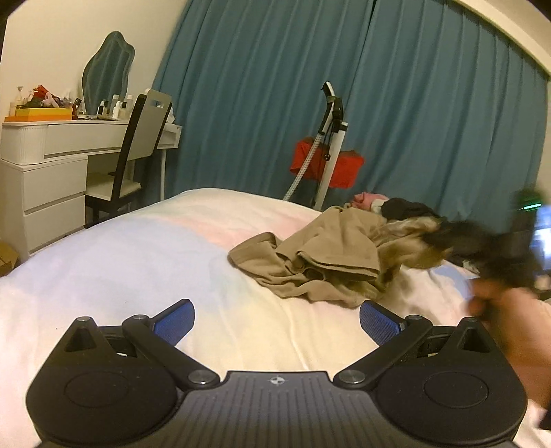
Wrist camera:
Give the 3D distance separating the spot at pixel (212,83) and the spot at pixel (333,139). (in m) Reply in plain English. The spot at pixel (333,139) lies at a distance from the spot at pixel (212,83) of about 1.134 metres.
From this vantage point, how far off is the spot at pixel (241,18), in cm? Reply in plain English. The spot at pixel (241,18) lies at roughly 141.0 centimetres from the camera.
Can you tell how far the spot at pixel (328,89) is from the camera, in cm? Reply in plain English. The spot at pixel (328,89) is at a depth of 103.1 centimetres.
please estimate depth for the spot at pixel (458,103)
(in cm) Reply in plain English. The z-distance from the camera to the spot at pixel (458,103) is 131.3 centimetres.
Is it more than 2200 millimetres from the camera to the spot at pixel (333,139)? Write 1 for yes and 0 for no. 0
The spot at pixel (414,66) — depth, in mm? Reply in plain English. The camera is separated from the spot at pixel (414,66) by 1309 millimetres.
